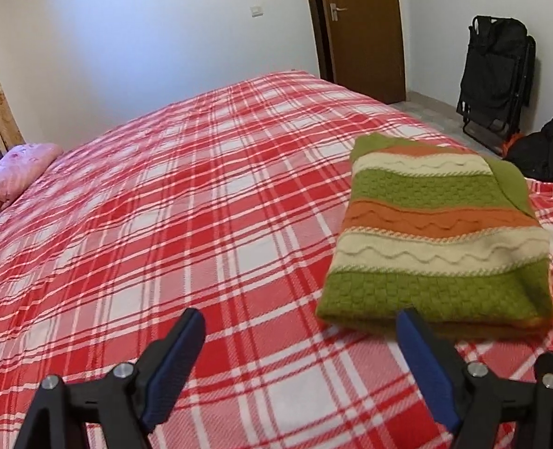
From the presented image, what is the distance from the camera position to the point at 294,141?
512 mm

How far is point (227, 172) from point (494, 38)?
6.210 feet

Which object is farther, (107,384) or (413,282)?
(413,282)

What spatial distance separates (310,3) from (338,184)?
7.375 ft

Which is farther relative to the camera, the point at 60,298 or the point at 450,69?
the point at 450,69

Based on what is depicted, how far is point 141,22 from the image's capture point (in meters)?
1.56

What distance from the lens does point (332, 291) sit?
200 millimetres

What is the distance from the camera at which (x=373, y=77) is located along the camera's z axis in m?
2.19

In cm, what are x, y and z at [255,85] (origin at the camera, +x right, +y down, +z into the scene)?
(-9.0, -54.0, 101.8)

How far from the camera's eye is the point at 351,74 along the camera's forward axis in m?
2.12

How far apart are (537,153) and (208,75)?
2251mm

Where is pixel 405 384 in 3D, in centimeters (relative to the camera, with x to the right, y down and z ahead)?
(8.9, 11.3, 16.3)

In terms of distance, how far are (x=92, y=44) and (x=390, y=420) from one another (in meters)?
2.52

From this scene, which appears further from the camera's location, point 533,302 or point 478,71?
point 478,71

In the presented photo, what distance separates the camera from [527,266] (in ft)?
0.48

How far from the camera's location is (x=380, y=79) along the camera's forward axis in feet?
7.29

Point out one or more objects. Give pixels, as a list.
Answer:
- pink pillow (19, 172)

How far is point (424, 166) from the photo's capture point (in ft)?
0.88
